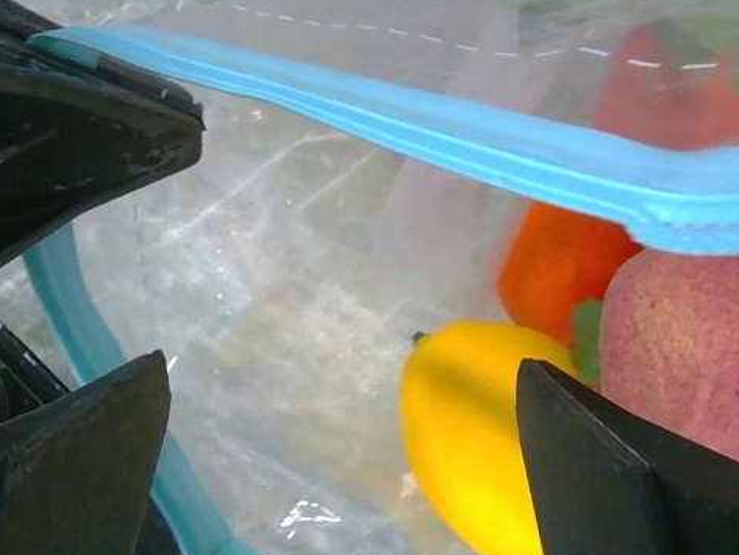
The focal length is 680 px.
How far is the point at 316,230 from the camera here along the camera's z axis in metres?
0.366

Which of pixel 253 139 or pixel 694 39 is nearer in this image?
pixel 694 39

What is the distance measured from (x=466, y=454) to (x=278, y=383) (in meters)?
0.199

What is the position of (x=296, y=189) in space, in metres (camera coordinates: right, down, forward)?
(-0.040, -0.047, 0.368)

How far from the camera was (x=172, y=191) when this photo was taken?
1.282 ft

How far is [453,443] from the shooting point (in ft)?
0.663

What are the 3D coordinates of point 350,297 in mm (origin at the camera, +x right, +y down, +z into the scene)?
(-10, 11, 363)

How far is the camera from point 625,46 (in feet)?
1.034

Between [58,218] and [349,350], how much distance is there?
0.792 feet

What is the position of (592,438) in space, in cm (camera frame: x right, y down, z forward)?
(3.2, 2.3, 9.8)

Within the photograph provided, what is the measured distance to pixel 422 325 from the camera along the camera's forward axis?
35.3 centimetres

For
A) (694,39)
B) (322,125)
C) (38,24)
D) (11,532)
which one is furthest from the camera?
(322,125)

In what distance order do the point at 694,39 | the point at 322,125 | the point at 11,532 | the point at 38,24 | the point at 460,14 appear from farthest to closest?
the point at 322,125 → the point at 460,14 → the point at 694,39 → the point at 38,24 → the point at 11,532

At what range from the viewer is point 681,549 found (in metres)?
0.070

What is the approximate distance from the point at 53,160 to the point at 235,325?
0.868 feet

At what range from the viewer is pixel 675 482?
0.076 metres

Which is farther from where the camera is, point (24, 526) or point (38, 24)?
point (38, 24)

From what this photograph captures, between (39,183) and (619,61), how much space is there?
27.2 cm

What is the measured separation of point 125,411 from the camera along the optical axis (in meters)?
0.122

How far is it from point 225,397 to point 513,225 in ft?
0.623

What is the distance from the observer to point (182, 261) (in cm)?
39.3

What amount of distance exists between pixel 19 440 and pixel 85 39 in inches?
2.95

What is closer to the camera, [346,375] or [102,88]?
[102,88]
